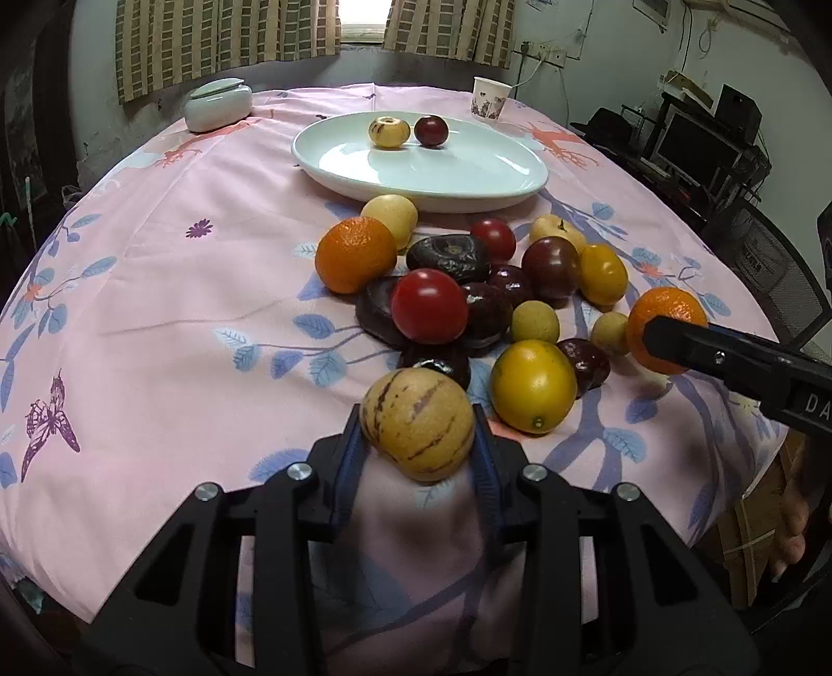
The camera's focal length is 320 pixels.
Q1. Let's figure out how wide the striped yellow fruit at (416, 411) is.
Options: 82 mm | 39 mm
A1. 39 mm

Q2. 60 mm of clearance, enough for the red tomato?
Options: No | Yes
A2. Yes

Q3. Between the pink flowered cloth and the red tomato, which is nearer the lens?
Options: the pink flowered cloth | the red tomato
A3. the red tomato

Q4. Does the small yellow fruit at (389, 133) or the white oval plate sit farther from the camera?
Options: the small yellow fruit | the white oval plate
A4. the small yellow fruit

Q5. Pick the farther one: the striped yellow fruit at (416, 411) or the paper cup.
Options: the paper cup | the striped yellow fruit
A5. the paper cup

